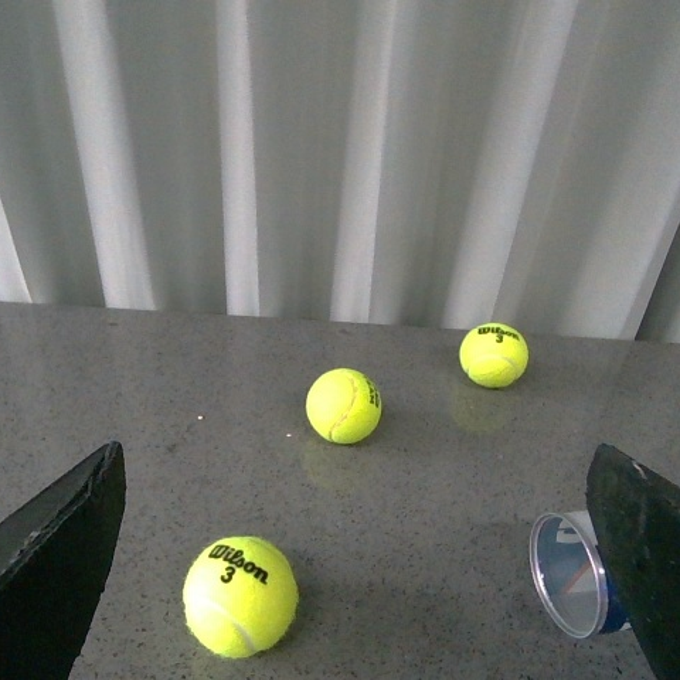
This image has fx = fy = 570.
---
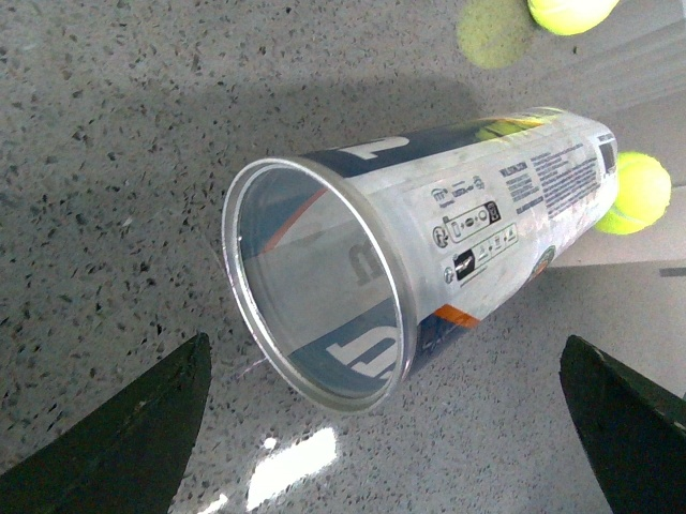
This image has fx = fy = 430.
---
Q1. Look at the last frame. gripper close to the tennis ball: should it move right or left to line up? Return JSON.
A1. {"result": "right"}

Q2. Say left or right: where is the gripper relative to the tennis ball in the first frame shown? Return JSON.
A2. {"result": "right"}

